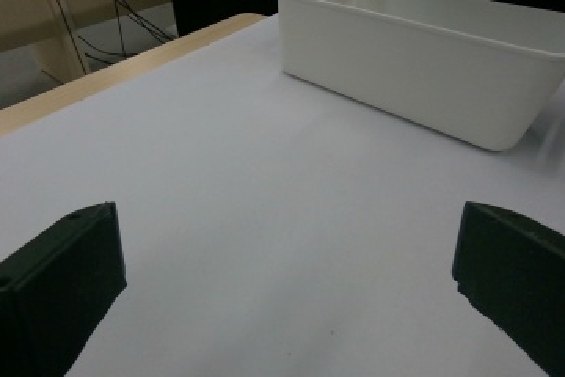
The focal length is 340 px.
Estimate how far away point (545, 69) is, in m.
0.251
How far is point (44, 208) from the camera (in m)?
0.267
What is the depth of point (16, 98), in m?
1.702
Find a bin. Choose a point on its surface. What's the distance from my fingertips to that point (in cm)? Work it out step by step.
Where the fingertips would meet: pixel (289, 211), depth: about 11.4 cm
Bin: pixel (430, 74), depth: about 30.2 cm
Ahead = object depth - fingertip depth = 30.2 - 11.4 = 18.8 cm
Right of the fingertips: about 14.2 cm
Down from the fingertips: about -10.9 cm
Distance = sqrt(ahead^2 + right^2 + down^2) = sqrt(18.8^2 + 14.2^2 + (-10.9)^2) = 26.0 cm
